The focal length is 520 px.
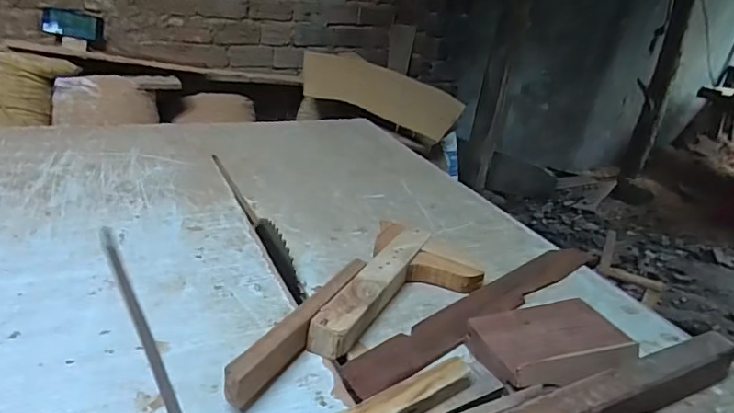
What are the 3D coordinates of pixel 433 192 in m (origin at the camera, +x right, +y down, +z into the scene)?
(0.127, -0.026, 0.989)

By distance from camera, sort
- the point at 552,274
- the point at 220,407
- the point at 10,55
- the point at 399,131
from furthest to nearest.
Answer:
the point at 399,131, the point at 10,55, the point at 552,274, the point at 220,407

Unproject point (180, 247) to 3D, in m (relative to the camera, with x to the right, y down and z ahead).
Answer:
(-0.255, 0.057, 0.704)

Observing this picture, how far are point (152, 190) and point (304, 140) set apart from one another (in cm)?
41.1

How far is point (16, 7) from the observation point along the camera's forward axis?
165.9 centimetres

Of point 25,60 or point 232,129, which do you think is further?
point 25,60

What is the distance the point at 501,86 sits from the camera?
281.8 centimetres

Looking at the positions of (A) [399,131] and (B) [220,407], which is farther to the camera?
(A) [399,131]

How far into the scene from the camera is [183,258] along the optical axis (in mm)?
683

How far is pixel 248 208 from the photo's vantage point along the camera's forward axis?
0.831m

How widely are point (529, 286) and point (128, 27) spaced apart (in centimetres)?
173.5

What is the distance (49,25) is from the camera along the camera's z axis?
1.540 metres

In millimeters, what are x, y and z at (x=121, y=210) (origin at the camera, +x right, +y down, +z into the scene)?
(-369, 6, 774)

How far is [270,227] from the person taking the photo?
74.7 cm

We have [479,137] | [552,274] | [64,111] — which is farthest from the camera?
[479,137]

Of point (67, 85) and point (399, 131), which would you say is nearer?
point (67, 85)

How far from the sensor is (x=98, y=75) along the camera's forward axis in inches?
60.50

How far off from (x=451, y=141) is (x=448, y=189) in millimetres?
1126

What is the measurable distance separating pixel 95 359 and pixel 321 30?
2.022 meters

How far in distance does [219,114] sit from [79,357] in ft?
4.928

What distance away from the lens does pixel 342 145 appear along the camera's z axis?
3.833 feet

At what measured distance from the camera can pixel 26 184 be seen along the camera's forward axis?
0.808m

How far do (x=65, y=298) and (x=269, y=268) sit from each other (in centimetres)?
23.5
